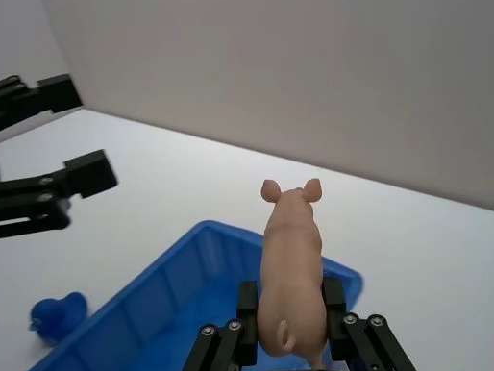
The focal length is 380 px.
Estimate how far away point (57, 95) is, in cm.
21.6
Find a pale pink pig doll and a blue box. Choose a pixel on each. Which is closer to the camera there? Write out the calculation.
Pale pink pig doll: pixel (292, 325), depth ≈ 15.0 cm
Blue box: pixel (114, 368), depth ≈ 32.2 cm
Comparison: 15.0 < 32.2
Answer: pale pink pig doll
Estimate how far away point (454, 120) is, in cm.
45.4
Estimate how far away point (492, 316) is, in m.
0.355
